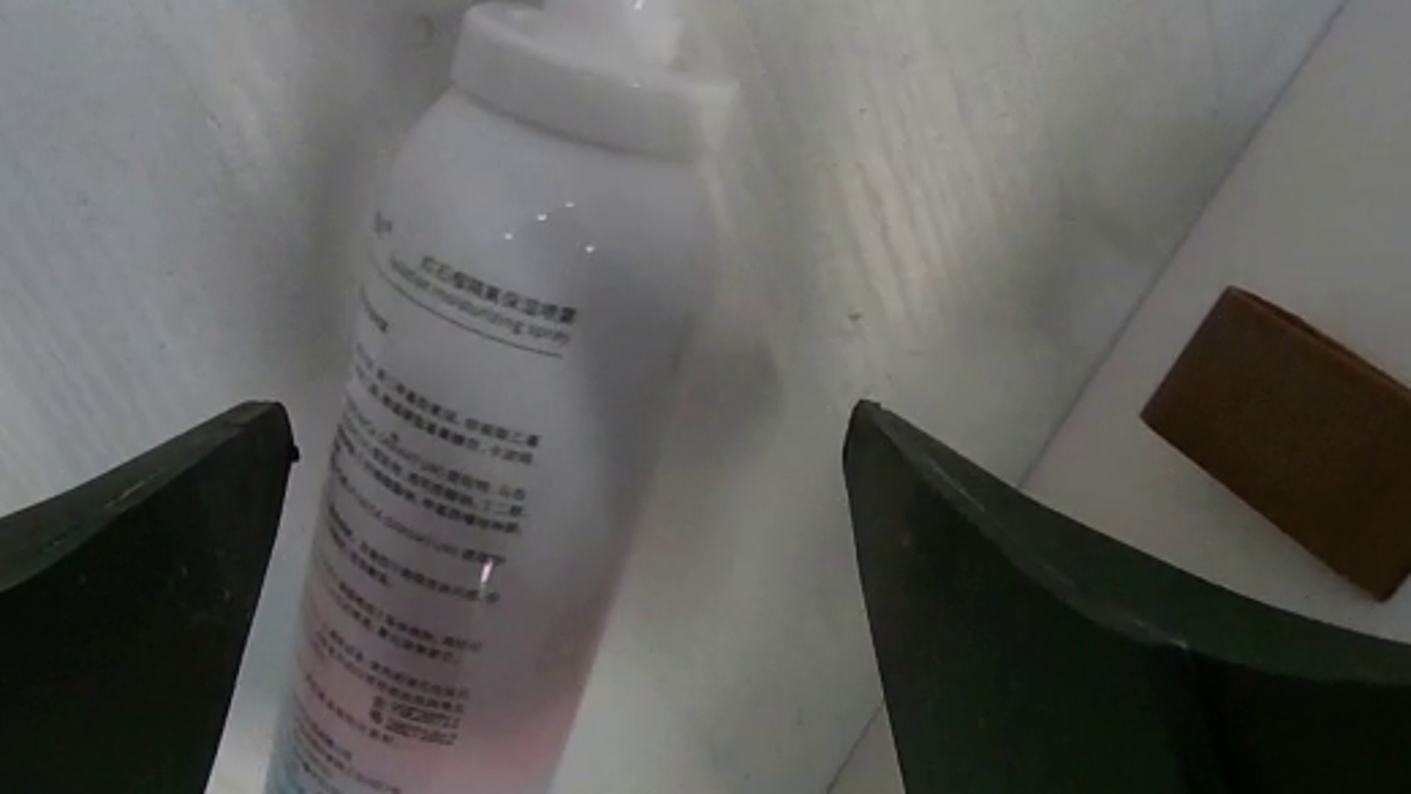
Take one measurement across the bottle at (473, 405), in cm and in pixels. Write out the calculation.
True size ≈ 3.9 cm
Opposite edges: (348, 382), (655, 439)
Size in the image = sqrt((655 - 348)^2 + (439 - 382)^2) = 312 px
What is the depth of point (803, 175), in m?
0.156
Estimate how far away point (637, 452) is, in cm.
13.4
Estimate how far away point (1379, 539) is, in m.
0.110
